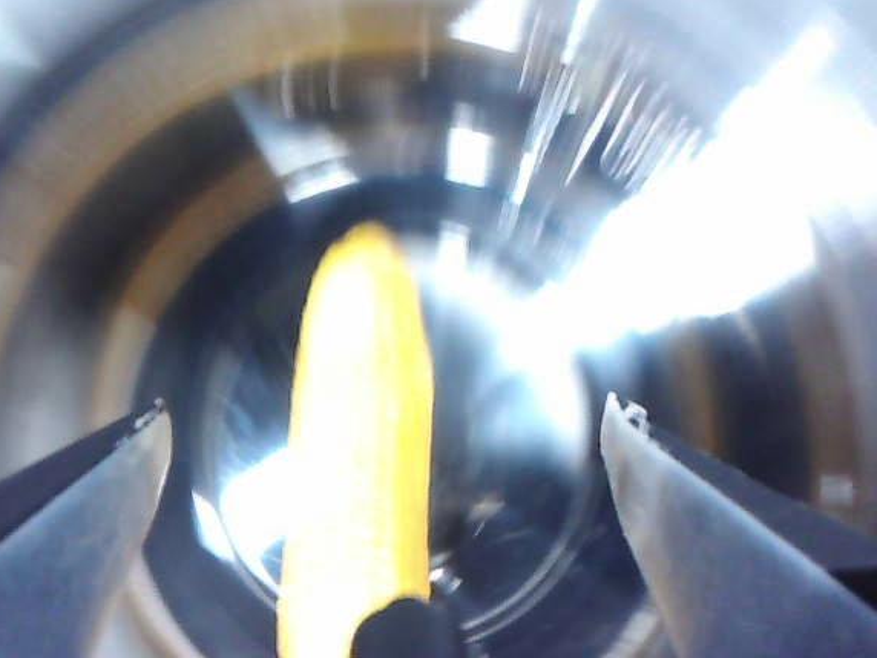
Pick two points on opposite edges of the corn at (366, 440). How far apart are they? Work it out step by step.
Real span ≈ 3.9 cm
Edges: (288, 439), (429, 441)
Span in pixels = √((429 - 288)² + (441 - 439)²) = 141 px
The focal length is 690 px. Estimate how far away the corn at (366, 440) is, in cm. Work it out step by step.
Depth = focal length · real span / span in pixels = 690 · 3.9 / 141 = 19.1 cm
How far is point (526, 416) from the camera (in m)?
0.24
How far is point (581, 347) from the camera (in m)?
0.23
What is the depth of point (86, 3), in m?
0.19
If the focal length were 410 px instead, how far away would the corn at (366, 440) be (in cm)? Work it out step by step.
Depth = focal length · real span / span in pixels = 410 · 3.9 / 141 = 11.3 cm
